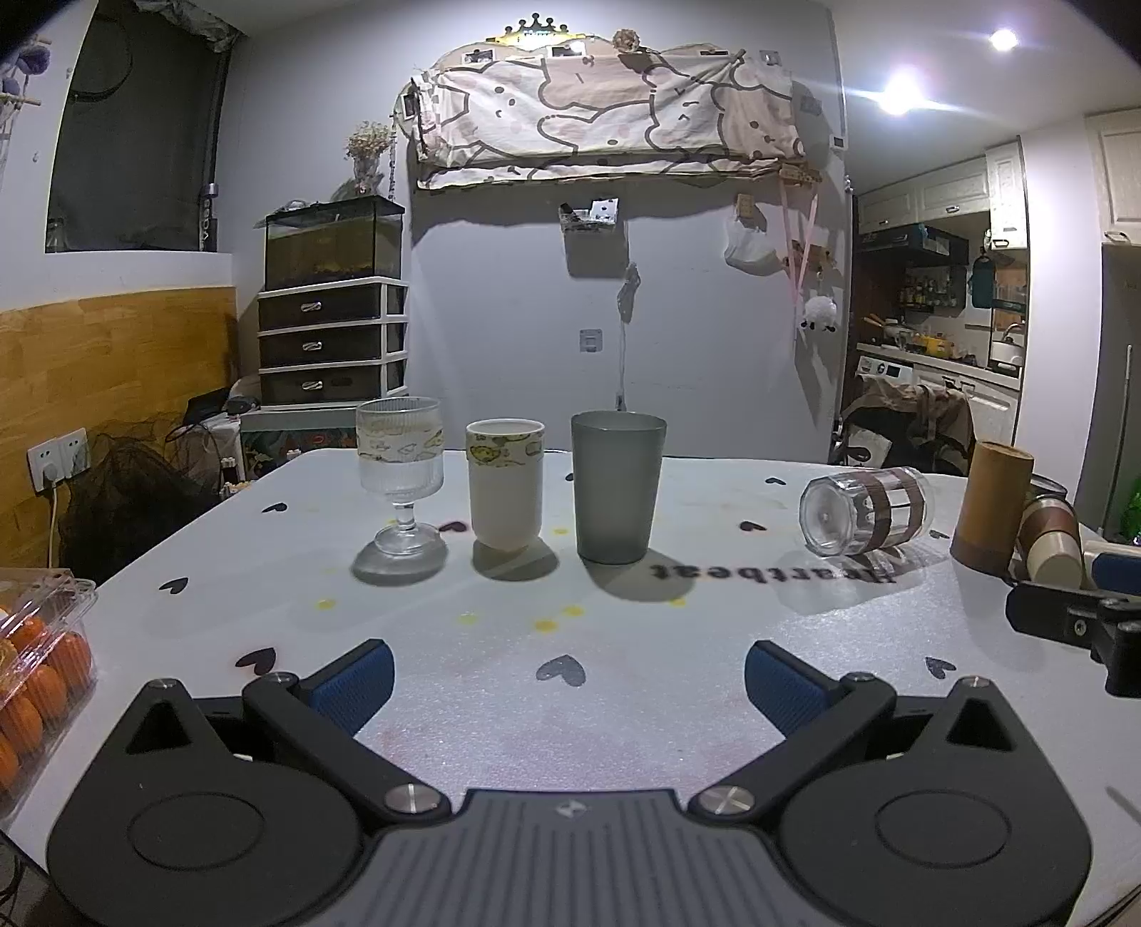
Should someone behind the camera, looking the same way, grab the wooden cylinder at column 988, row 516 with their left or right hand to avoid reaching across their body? right
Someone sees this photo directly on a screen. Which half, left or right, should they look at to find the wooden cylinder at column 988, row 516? right
